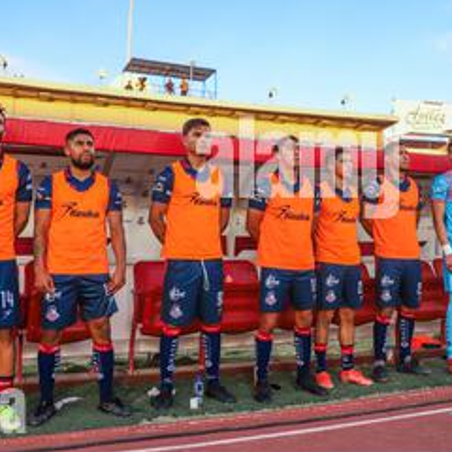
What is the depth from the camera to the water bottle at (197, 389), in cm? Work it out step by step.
Opposite edges: (200, 373), (193, 410)
True size parallel to the image plane ≈ 28.9 cm
Size in the image = √((200 − 193)² + (410 − 373)²) = 38 px
Focal length ≈ 590 px
Distance = focal length × true size ÷ size in the image = 590 × 28.9 ÷ 38 = 448.7 cm
